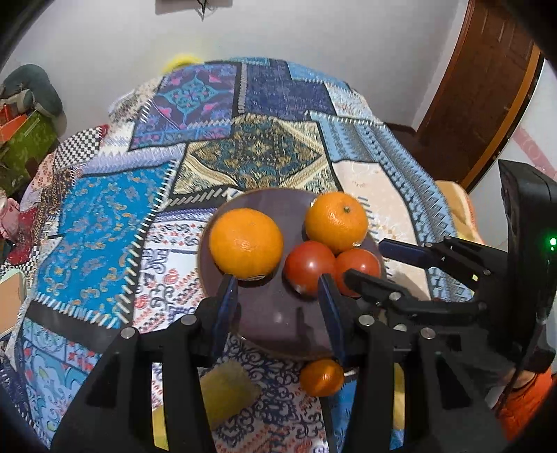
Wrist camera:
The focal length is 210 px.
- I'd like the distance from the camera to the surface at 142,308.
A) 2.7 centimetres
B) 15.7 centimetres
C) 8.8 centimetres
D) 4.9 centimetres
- B
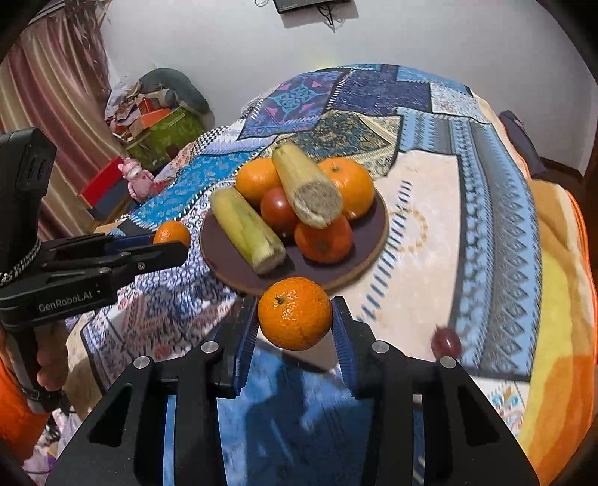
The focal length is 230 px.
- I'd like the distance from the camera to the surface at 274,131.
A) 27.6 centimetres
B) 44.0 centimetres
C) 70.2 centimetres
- B
